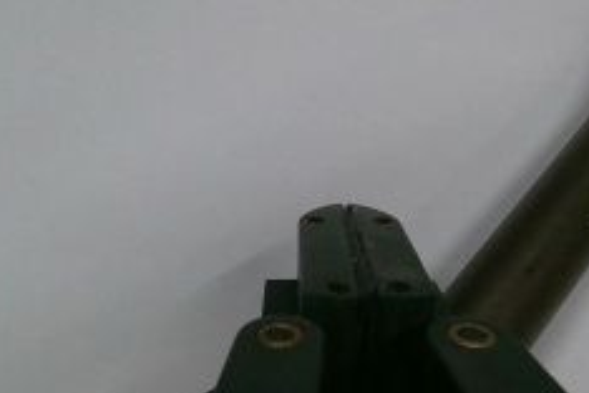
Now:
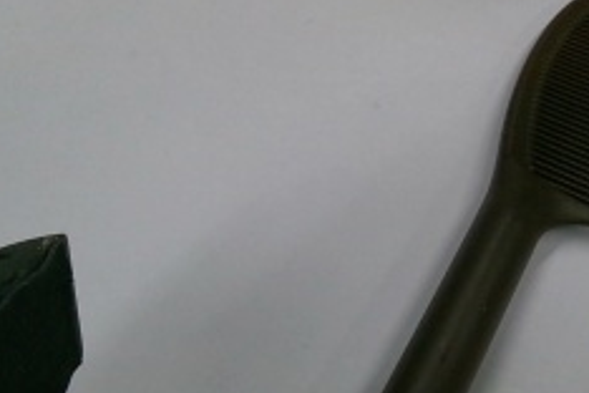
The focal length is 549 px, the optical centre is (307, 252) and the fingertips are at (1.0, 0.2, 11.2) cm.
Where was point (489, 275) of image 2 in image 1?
out of view
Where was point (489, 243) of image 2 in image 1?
out of view
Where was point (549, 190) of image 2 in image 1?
out of view
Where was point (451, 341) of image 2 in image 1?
[542, 254]
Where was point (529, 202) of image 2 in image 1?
out of view
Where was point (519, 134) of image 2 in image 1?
out of view
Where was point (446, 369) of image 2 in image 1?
[532, 283]
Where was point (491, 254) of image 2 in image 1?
out of view
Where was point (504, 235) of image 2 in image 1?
out of view
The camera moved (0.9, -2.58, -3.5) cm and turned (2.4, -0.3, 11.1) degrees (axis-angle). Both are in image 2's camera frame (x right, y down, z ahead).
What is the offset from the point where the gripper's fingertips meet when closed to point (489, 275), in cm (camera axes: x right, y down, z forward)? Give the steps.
Same point in image 1: out of view, so can't triangulate
Estimated depth ≈ 15.0 cm
Right of the camera = (x − centre x) × depth ÷ focal length = (489 − 307) × 15.0 ÷ 549 = 5.0 cm
Down from the camera = (y − centre y) × depth ÷ focal length = (275 − 252) × 15.0 ÷ 549 = 0.6 cm
Offset = (right, down, depth) − fingertips = (5.0, 0.6, 15.0) − (1.0, 0.2, 11.2) = (4.0, 0.4, 3.8) cm
Is that point where the fingertips would close? no
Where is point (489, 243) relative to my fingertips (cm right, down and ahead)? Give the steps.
Same point in image 1: out of view, so can't triangulate
Estimated depth ≈ 15.2 cm
Right of the camera = (x − centre x) × depth ÷ focal length = (489 − 307) × 15.2 ÷ 549 = 5.0 cm
Down from the camera = (y − centre y) × depth ÷ focal length = (243 − 252) × 15.2 ÷ 549 = -0.2 cm
Offset = (right, down, depth) − fingertips = (5.0, -0.2, 15.2) − (1.0, 0.2, 11.2) = (4.0, -0.4, 4.0) cm
Is that point where the fingertips would close? no
